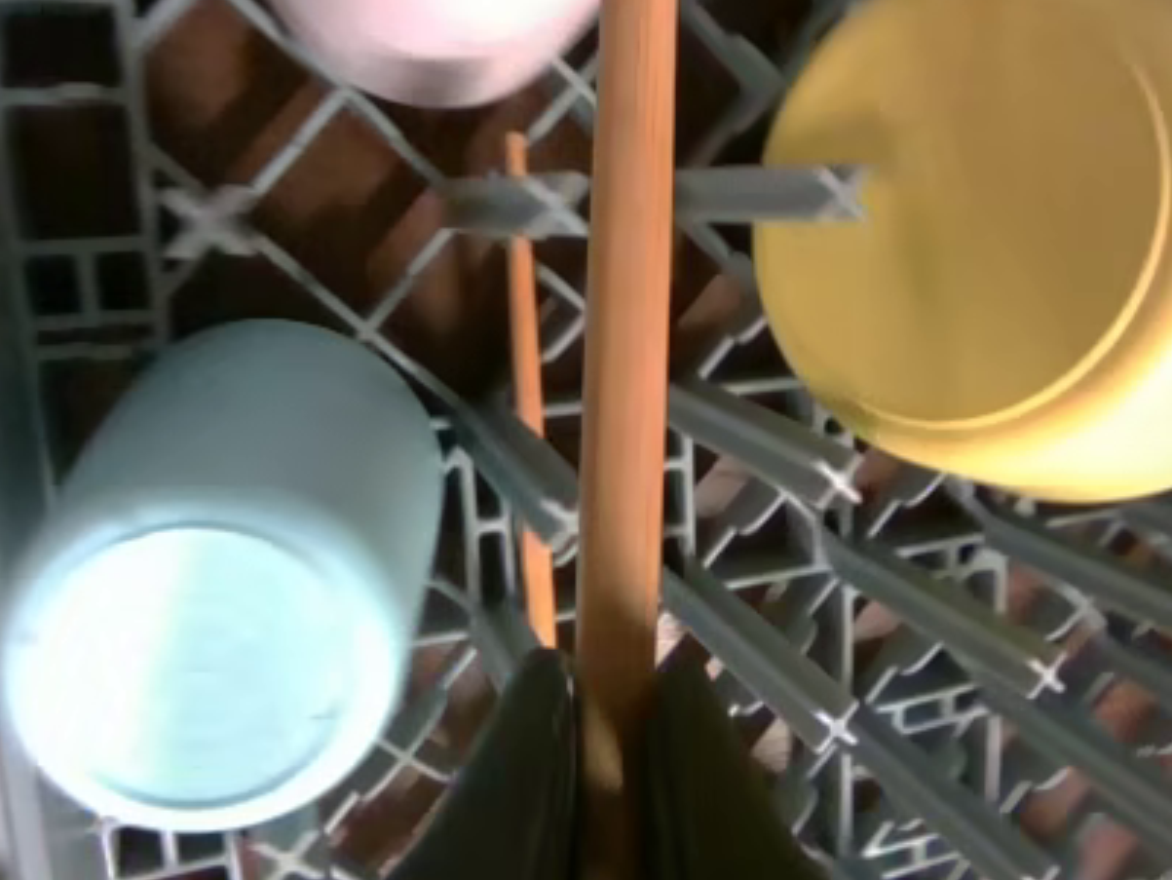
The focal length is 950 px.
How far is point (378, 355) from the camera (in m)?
0.212
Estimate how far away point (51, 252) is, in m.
0.199
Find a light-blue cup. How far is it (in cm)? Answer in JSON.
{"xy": [226, 565], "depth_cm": 13.1}
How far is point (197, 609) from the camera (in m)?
0.131
